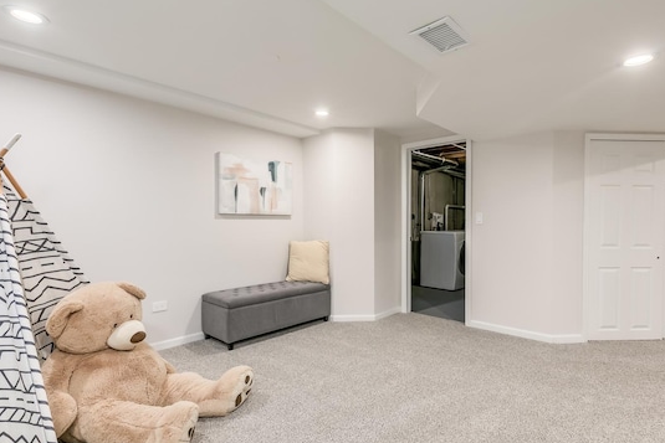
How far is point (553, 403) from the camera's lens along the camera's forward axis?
2.09m

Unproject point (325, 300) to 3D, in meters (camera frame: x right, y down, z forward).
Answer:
(-0.07, 0.88, 3.87)

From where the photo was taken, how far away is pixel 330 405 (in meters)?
2.15

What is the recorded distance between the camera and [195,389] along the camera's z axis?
2.08m

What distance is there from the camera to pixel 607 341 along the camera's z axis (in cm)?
315

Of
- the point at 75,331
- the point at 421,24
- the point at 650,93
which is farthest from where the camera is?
the point at 650,93

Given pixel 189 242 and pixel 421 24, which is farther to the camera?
pixel 189 242

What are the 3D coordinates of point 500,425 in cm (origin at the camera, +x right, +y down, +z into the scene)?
(94, 114, 189)

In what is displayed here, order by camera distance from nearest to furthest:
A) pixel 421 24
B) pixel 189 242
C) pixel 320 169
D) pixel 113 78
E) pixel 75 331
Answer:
pixel 421 24
pixel 75 331
pixel 113 78
pixel 189 242
pixel 320 169

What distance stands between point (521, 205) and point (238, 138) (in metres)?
2.94

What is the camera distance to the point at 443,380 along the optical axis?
8.06ft

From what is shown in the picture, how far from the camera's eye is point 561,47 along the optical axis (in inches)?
65.4

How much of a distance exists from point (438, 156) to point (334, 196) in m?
2.45

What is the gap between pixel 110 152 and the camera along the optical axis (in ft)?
9.51

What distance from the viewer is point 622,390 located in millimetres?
2229

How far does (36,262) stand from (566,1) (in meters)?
2.93

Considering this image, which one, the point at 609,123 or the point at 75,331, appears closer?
the point at 75,331

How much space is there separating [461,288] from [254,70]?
16.0 ft

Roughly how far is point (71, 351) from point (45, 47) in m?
1.84

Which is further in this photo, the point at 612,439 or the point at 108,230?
the point at 108,230

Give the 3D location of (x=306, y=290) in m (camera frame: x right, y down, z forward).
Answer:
(-0.27, 0.74, 3.70)

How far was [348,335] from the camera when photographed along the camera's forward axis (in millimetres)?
3482

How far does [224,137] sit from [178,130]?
45 centimetres
